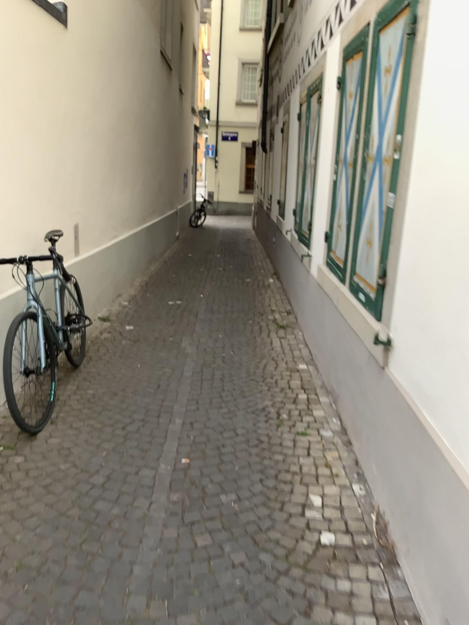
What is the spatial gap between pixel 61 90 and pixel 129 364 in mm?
2193

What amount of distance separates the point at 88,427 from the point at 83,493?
0.65 m

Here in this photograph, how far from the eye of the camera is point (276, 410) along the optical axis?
344cm

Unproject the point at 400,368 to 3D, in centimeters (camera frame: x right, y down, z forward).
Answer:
(69, 24, 220)

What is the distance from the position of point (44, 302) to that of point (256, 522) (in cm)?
209

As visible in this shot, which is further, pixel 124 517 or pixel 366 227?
pixel 366 227

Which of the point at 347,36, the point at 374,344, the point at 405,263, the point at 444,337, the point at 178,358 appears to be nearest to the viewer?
the point at 444,337

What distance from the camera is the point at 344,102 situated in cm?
346

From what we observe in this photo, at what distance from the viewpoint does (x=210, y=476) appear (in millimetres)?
2670

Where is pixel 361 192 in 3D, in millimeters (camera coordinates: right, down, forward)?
(719, -672, 3000)

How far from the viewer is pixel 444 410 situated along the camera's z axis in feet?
5.63

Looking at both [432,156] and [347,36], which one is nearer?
[432,156]

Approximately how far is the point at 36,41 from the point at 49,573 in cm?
330

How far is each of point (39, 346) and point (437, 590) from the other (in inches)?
93.2

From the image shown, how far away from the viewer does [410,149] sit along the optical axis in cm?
217

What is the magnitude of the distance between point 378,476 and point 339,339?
1139mm

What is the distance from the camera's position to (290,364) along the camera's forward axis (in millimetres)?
4328

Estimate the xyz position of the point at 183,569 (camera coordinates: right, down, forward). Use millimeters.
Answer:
(-203, 1004, 2043)

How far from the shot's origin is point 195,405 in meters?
3.52

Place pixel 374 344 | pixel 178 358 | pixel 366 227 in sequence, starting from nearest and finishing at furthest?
pixel 374 344
pixel 366 227
pixel 178 358

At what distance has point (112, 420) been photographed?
3195 mm

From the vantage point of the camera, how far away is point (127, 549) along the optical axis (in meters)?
2.13

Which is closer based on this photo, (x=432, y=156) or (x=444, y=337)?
(x=444, y=337)
